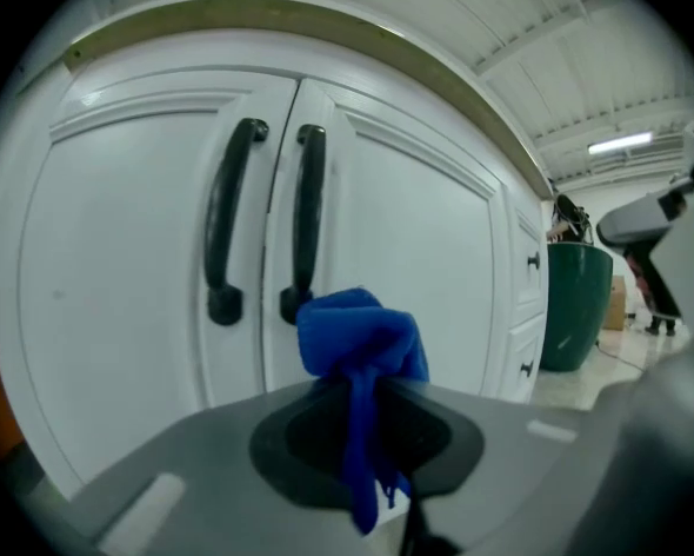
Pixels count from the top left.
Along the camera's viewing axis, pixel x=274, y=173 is 9.3 cm out.
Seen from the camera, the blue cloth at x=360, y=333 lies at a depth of 9.2 cm.
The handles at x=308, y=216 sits 7.7 cm from the camera.
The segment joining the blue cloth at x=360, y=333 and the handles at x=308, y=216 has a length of 6.5 cm.
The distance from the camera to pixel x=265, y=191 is 9.2 cm.
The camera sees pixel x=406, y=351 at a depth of 9.5 cm.
